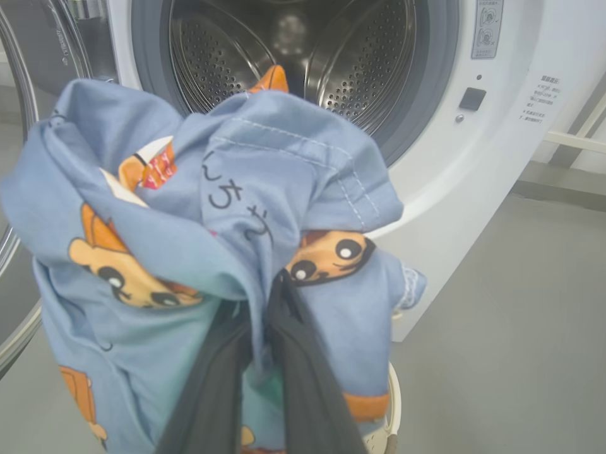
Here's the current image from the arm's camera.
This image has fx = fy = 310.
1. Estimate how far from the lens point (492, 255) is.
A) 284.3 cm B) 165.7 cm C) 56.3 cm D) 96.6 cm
D) 96.6 cm
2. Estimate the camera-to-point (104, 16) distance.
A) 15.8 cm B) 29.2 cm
B) 29.2 cm
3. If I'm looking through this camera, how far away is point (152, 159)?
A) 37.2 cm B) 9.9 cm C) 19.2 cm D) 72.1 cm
B) 9.9 cm
